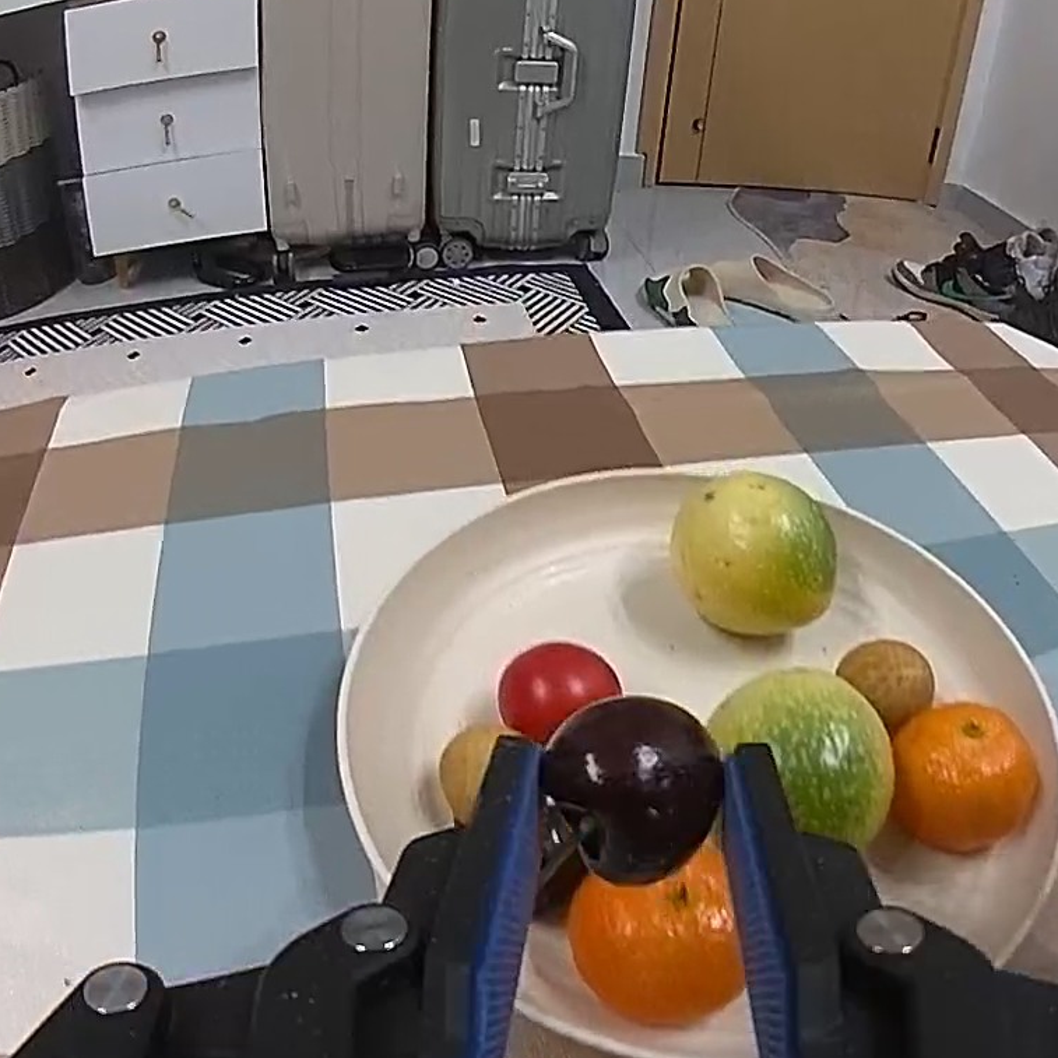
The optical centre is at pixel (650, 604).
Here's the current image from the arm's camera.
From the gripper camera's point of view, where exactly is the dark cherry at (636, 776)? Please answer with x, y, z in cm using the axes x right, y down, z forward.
(0.1, 3.2, 11.6)
